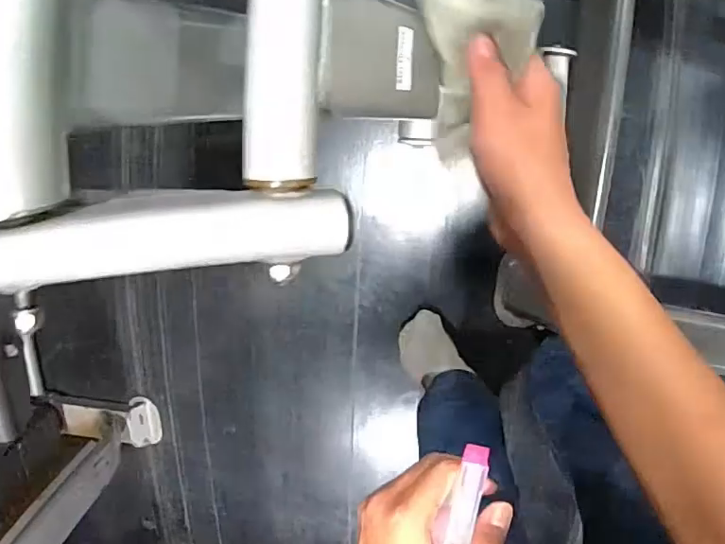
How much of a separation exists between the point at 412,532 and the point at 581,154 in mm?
692

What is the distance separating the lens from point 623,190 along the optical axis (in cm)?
95.7

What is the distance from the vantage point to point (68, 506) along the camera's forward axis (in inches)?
34.74

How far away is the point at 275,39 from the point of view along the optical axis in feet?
0.86

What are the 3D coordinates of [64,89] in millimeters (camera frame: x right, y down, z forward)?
(-141, -89, 240)

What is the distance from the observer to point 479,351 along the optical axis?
42.83 inches

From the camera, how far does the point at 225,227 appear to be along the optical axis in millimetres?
268

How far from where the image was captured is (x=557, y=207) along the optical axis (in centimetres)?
28.8

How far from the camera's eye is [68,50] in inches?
9.32

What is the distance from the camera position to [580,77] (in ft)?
2.73

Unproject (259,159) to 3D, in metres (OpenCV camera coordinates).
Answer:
(-0.050, -0.055, 0.278)

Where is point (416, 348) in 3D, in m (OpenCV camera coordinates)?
(0.099, 0.139, 1.056)

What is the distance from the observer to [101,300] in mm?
1139
